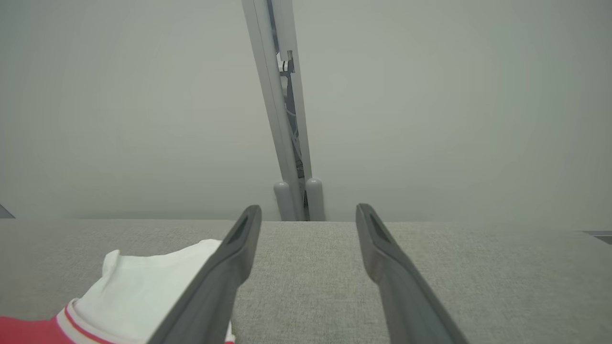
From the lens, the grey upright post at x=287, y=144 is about fifty centimetres away.
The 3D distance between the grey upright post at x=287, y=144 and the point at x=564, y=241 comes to forty-three centimetres.
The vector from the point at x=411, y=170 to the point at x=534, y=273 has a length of thirty-three centimetres.
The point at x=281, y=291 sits twenty centimetres from the camera.
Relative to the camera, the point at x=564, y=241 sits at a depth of twenty-one centimetres.
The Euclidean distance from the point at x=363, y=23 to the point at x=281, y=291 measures forty centimetres.
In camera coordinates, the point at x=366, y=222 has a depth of nine centimetres.
